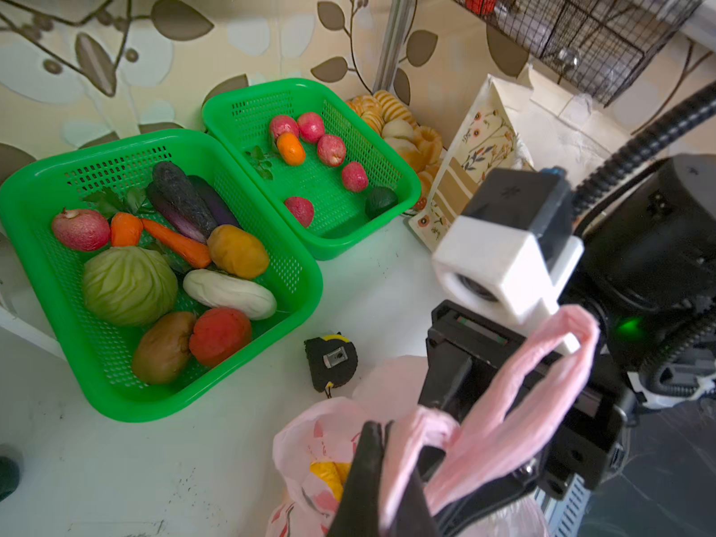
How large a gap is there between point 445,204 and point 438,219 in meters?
0.043

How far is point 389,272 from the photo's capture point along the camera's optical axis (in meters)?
0.561

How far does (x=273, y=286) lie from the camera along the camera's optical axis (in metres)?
0.500

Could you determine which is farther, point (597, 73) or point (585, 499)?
point (585, 499)

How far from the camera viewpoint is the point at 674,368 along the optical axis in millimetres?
173

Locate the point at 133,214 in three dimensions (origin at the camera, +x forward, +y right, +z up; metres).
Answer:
(0.494, -0.343, 0.078)

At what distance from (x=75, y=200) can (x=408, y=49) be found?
2.411ft

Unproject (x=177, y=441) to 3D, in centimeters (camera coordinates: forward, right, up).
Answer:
(38.6, -21.6, -19.6)

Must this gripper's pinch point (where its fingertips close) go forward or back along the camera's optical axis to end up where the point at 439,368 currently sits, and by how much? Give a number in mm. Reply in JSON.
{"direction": "forward", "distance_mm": 57}

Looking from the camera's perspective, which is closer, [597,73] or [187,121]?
[597,73]

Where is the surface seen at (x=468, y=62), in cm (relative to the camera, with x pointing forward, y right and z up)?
(64.9, 24.9, 43.0)

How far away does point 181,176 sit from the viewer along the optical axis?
0.480m

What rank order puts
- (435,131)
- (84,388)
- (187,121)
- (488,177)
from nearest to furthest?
1. (488,177)
2. (84,388)
3. (187,121)
4. (435,131)

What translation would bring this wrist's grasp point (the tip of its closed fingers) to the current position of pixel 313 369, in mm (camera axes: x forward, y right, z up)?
(331, -68, -81)

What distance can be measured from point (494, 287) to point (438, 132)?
0.793m

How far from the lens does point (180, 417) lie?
39.8 centimetres

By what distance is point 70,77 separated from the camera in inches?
16.97

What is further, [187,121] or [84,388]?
[187,121]

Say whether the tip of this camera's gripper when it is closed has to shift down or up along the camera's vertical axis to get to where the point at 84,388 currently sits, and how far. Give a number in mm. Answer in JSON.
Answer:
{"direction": "down", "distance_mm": 58}

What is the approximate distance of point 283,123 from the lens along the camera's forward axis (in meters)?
0.621

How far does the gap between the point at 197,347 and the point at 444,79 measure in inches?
28.86

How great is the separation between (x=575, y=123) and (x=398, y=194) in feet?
1.004

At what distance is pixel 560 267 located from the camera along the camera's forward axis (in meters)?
0.103

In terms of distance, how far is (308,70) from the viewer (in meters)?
0.663

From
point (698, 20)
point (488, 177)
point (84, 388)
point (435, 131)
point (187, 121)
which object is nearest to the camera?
point (488, 177)

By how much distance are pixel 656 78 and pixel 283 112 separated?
2.209 ft

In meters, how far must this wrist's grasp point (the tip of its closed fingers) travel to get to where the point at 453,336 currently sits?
0.081
